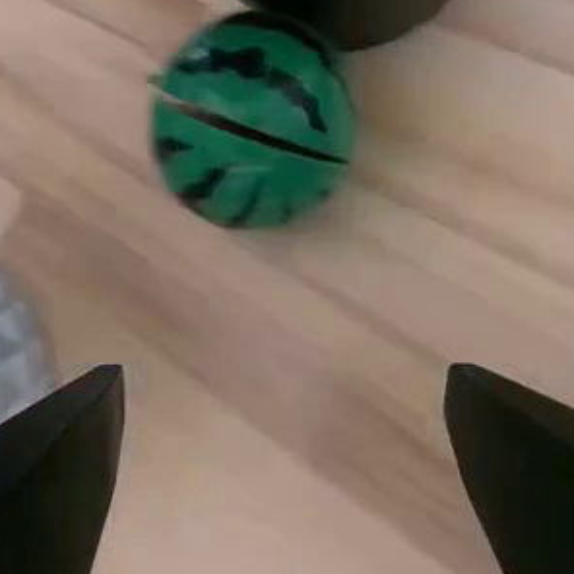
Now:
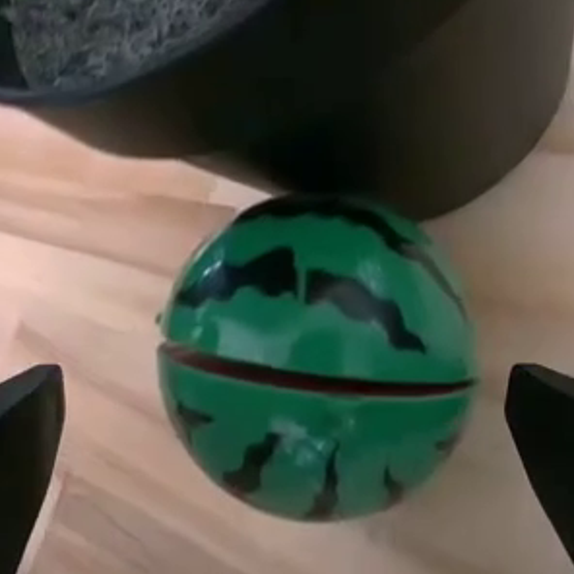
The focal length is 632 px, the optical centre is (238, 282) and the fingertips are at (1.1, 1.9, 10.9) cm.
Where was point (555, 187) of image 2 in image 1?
[434, 49]
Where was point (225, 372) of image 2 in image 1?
[204, 119]
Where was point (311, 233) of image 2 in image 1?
[278, 44]
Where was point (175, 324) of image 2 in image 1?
[171, 82]
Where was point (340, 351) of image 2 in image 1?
[279, 122]
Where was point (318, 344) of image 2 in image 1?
[268, 114]
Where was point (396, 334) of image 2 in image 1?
[313, 119]
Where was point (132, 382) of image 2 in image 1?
[97, 125]
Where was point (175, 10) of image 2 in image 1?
out of view
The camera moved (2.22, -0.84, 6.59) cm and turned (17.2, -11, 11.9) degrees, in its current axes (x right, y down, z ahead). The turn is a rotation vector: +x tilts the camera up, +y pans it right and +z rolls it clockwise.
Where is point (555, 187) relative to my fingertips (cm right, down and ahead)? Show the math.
In image 1: (434, 49)
Lens distortion: small
Without the rotation = (434, 49) rotated by (-17.2, 11, -11.9) degrees = (522, 191)
Parallax in x = 522 - 555 = -33 px
Pixels from centre = 522 - 238 = 284 px
Depth = (focal length * move right - pixels from centre * move ahead) / parallax = (632 * 2.22 - 284 * 6.59) / (-33) = (1403.04 - 1871.56) / (-33) = -468.52 / (-33) = 14.2 cm
Right of the camera = (x - centre x) * depth / focal length = (555 - 238) * 14.2 / 632 = 7.1 cm
Down from the camera = (y - centre y) * depth / focal length = (187 - 282) * 14.2 / 632 = -2.1 cm
From the fingertips = (right, down, depth) - fingertips = (7.1, -2.1, 14.2) - (1.1, 1.9, 10.9) = (6.0, -4.0, 3.3) cm
Is that point where the fingertips would close? no
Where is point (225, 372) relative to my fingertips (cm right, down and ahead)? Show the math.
In image 1: (204, 119)
Lens distortion: small
Without the rotation = (204, 119) rotated by (-17.2, 11, -11.9) degrees = (312, 309)
Parallax in x = 312 - 225 = 87 px
Pixels from centre = 312 - 238 = 74 px
Depth = (focal length * move right - pixels from centre * move ahead) / parallax = (632 * 2.22 - 74 * 6.59) / 87 = (1403.04 - 487.66) / 87 = 915.38 / 87 = 10.5 cm
Right of the camera = (x - centre x) * depth / focal length = (225 - 238) * 10.5 / 632 = -0.2 cm
Down from the camera = (y - centre y) * depth / focal length = (372 - 282) * 10.5 / 632 = 1.5 cm
From the fingertips = (right, down, depth) - fingertips = (-0.2, 1.5, 10.5) - (1.1, 1.9, 10.9) = (-1.3, -0.4, -0.4) cm
Is that point where the fingertips would close? yes
